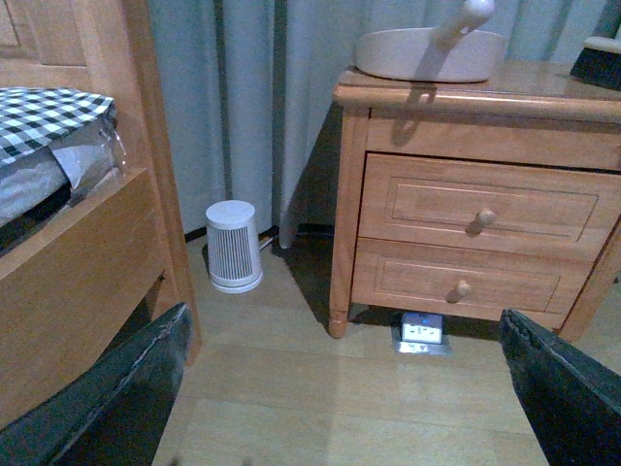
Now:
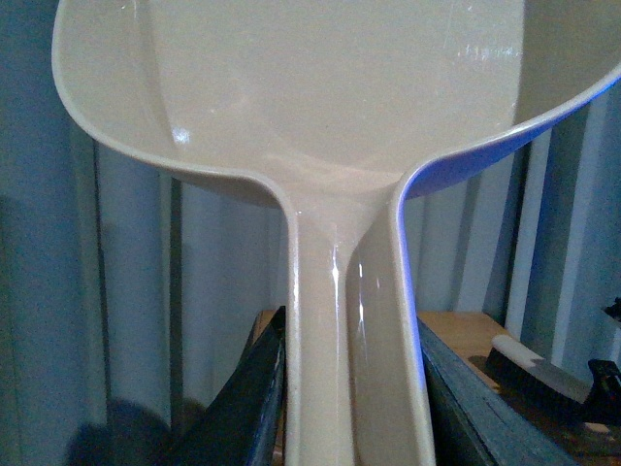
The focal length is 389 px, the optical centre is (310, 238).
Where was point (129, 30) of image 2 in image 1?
out of view
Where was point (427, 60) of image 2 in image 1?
out of view
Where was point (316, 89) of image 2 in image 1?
out of view
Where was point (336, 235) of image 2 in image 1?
out of view
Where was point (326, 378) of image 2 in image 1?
moved
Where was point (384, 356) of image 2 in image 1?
moved
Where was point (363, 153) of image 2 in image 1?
out of view
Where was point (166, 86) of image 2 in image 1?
out of view
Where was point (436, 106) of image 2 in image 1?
out of view
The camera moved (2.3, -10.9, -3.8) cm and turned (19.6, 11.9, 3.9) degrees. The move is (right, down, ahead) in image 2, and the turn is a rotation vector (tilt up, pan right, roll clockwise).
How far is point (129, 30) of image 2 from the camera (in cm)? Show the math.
Same point in image 1: out of view, so can't triangulate
Depth ~ 19.1 cm
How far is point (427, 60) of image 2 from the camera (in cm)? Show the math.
Same point in image 1: out of view, so can't triangulate
Depth ~ 18.0 cm
